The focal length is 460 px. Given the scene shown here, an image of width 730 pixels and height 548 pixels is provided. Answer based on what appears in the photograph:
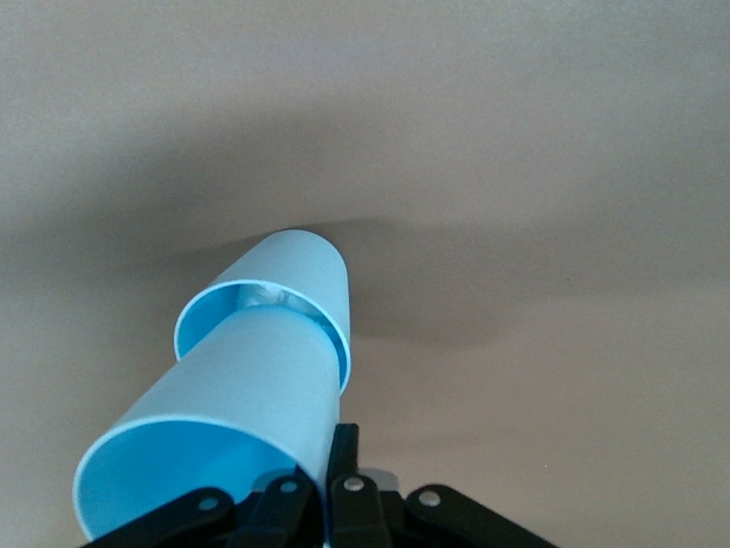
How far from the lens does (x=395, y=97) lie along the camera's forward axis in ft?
0.728

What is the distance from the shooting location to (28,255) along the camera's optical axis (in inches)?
10.86

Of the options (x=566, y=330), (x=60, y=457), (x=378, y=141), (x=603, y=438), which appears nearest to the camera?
(x=378, y=141)

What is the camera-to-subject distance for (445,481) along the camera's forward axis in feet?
1.096

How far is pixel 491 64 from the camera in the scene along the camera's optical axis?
21.2cm

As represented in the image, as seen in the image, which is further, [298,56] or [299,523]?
[298,56]

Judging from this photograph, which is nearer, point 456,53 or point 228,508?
point 228,508

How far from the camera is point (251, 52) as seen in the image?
0.218 metres

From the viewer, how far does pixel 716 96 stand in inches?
8.29

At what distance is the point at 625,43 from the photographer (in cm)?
20.4

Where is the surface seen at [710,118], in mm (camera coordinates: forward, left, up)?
(215, -163, 73)

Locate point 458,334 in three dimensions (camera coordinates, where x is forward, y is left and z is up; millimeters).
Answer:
(280, -57, -37)

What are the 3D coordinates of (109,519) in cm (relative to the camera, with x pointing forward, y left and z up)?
(14.3, 8.1, -7.8)

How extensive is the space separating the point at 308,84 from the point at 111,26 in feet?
0.318

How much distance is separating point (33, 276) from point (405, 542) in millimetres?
286

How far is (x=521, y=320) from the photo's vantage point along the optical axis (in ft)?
0.892

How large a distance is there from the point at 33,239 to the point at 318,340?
20.7cm

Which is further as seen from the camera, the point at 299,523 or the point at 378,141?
the point at 378,141

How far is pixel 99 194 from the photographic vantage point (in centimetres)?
25.6

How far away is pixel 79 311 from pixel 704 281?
1.228ft

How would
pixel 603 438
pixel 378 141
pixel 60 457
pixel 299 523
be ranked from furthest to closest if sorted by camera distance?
pixel 60 457, pixel 603 438, pixel 378 141, pixel 299 523

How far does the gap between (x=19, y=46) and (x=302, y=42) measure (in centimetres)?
14.1

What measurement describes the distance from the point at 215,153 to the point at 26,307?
173mm
